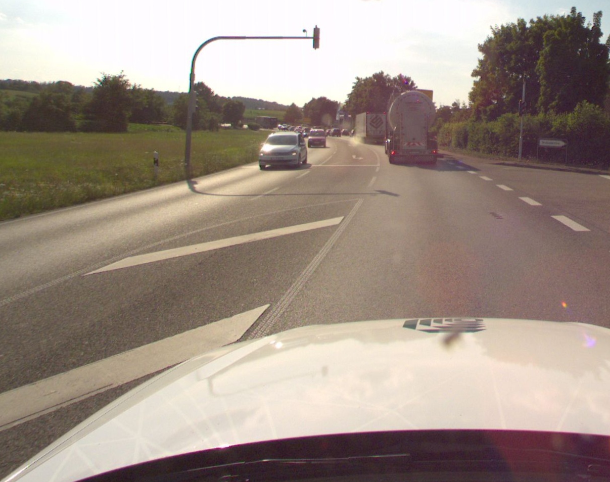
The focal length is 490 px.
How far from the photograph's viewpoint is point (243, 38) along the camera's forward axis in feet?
66.3

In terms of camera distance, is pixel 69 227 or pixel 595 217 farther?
pixel 69 227

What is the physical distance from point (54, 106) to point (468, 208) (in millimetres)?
72794

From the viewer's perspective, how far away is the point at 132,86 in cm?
8550

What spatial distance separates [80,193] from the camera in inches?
553

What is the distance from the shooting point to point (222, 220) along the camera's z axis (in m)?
9.86

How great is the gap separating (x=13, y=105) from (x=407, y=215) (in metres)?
72.1

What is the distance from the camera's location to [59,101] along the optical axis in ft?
236

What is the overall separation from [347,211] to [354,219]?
98 centimetres

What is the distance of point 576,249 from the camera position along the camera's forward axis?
5.96 metres

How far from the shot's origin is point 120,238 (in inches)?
342

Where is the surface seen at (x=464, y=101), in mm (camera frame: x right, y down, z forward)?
(15840, -13434, 46109)

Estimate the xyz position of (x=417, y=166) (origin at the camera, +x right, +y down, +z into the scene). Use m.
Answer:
(5.44, -3.41, 23.24)

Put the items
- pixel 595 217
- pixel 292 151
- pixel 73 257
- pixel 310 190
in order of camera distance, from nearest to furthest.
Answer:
pixel 73 257 < pixel 595 217 < pixel 310 190 < pixel 292 151

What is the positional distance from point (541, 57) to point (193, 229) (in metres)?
27.2

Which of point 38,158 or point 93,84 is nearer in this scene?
point 38,158

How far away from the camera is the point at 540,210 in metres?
9.11

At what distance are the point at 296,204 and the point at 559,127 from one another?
62.3 feet

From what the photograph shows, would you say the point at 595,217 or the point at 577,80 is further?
the point at 577,80

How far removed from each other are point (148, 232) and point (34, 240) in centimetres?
160

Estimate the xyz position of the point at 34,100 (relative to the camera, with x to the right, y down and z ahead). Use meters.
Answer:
(-31.82, -17.53, 68.53)

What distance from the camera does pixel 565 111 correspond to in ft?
91.7

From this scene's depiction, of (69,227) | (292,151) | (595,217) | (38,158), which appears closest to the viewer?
(595,217)
